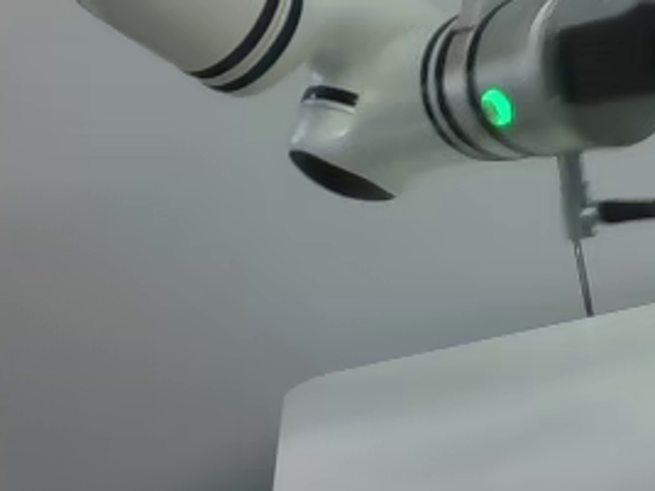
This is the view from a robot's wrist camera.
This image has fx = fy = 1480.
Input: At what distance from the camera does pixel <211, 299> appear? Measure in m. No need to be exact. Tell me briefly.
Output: Depth: 0.92 meters.
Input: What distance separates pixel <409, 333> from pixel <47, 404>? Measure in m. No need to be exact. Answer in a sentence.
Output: That's roughly 0.22 meters.
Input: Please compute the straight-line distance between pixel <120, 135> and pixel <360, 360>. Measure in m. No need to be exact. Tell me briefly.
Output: ~0.20 meters
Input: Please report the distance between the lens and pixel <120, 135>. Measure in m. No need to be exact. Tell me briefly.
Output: Around 0.90 meters.
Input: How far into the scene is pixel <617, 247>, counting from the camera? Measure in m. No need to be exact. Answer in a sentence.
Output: That's 0.91 meters.
